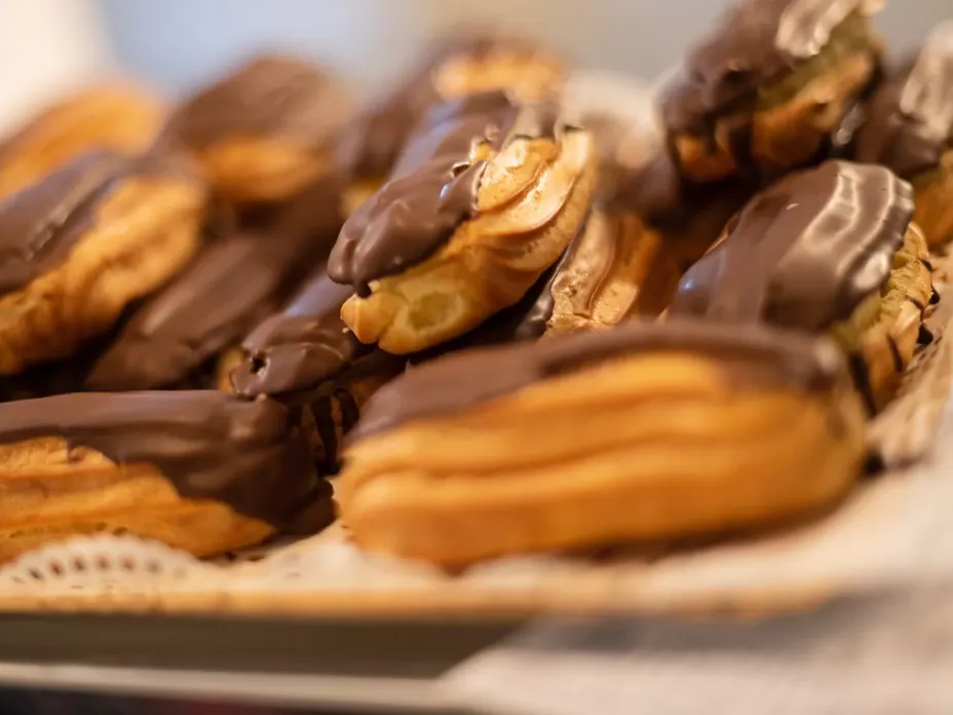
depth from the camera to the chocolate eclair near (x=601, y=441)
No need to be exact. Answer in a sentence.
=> The depth is 0.38 m.
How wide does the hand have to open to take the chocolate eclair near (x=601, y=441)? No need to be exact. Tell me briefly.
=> Close to 0.05 m.
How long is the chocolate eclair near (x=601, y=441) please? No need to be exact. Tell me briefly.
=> Maybe 0.12 m.
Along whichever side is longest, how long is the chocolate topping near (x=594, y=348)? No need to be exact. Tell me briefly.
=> Around 0.11 m, longest side.
